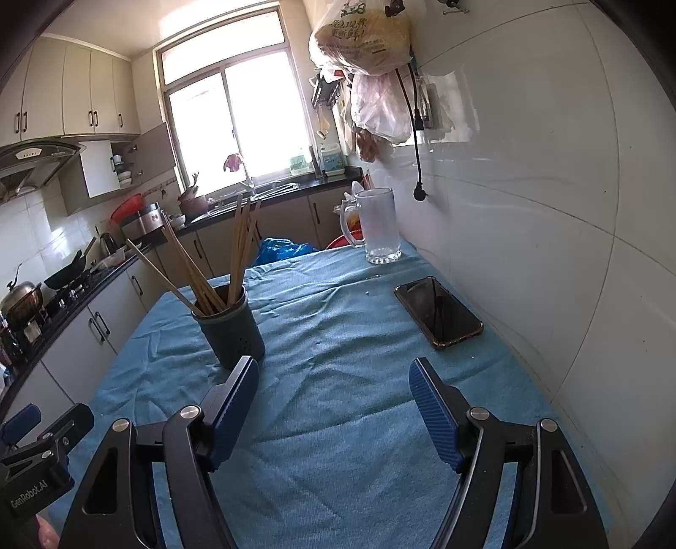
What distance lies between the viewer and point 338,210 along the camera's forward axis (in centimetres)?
133.4

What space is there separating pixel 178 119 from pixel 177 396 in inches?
91.18

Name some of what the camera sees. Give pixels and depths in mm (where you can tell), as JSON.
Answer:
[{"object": "glass mug", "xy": [378, 226]}, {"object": "black phone", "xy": [438, 313], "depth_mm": 357}, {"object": "tiled wall", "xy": [549, 211], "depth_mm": 271}]

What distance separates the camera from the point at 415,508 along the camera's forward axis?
0.151 metres

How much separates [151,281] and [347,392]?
5.275 feet

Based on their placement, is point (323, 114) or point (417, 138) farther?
point (323, 114)

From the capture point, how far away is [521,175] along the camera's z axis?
1.003 ft

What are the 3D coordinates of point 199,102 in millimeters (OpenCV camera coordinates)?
(-1119, -1584, 1522)

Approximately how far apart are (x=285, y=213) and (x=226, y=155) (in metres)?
0.934

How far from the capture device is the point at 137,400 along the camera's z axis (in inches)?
12.00

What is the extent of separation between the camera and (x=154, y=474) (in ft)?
0.639

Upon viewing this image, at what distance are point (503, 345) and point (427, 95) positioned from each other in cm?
56.6

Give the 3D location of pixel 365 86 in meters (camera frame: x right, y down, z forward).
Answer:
(0.093, -0.594, 0.572)

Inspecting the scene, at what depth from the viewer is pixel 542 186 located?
0.268m

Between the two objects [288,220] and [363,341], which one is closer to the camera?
[363,341]

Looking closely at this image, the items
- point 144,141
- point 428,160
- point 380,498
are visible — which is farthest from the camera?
point 144,141

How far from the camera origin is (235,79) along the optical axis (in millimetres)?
1475

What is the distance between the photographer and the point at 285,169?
190.7 centimetres
